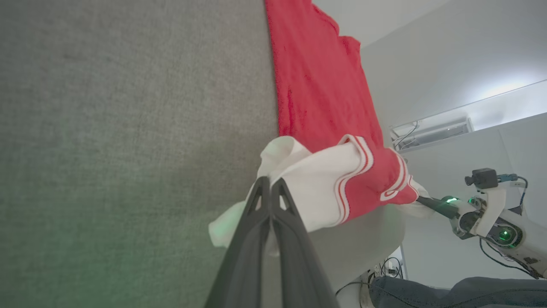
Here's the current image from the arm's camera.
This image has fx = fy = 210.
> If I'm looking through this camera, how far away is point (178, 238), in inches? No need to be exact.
5 in
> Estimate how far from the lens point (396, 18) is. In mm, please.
617 mm
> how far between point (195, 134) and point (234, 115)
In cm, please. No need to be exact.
4 cm
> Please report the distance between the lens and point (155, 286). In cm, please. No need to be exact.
12 cm
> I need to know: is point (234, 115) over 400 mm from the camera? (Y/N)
N
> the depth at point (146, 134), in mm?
126 mm
